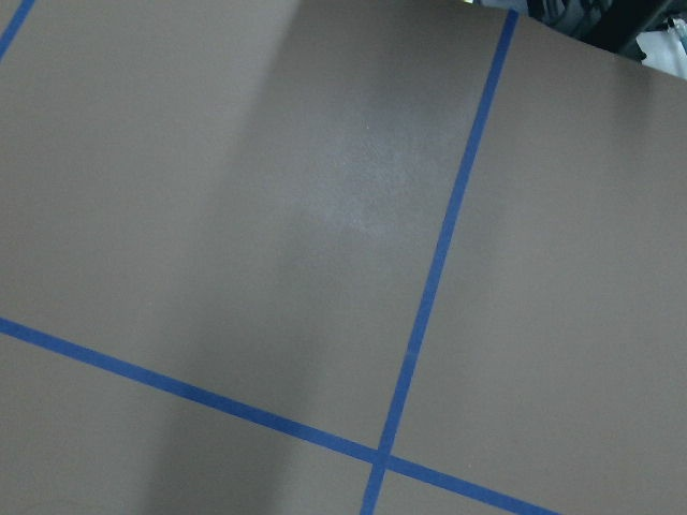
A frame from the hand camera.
depth to pixel (632, 367) ... 15.6 in
pixel (157, 104) depth from viewpoint ... 16.3 in
pixel (528, 75) depth ... 17.6 in
camera depth of pixel (490, 37) ... 17.9 in
camera range gap pixel (598, 75) over pixel (186, 307) ... 3.0 in
sensor-to-pixel (232, 150) distance ... 16.1 in
